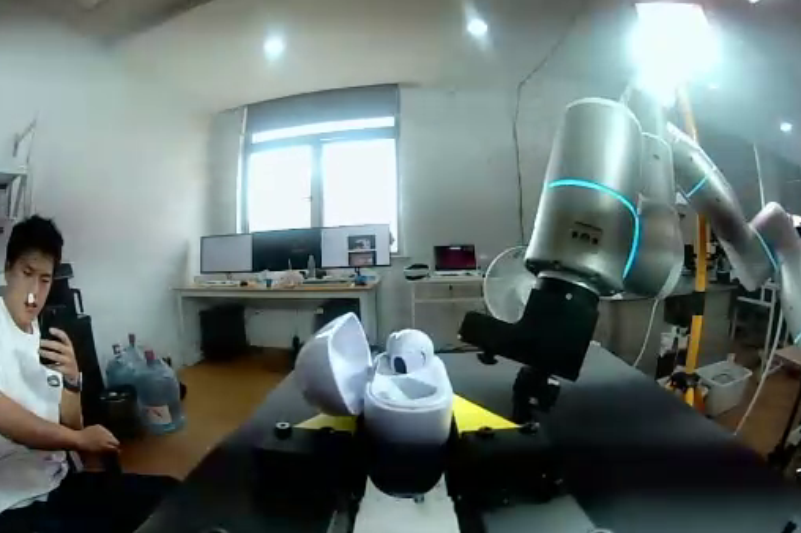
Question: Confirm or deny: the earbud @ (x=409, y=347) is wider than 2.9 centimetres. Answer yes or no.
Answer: No

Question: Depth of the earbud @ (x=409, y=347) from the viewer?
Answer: 111 millimetres

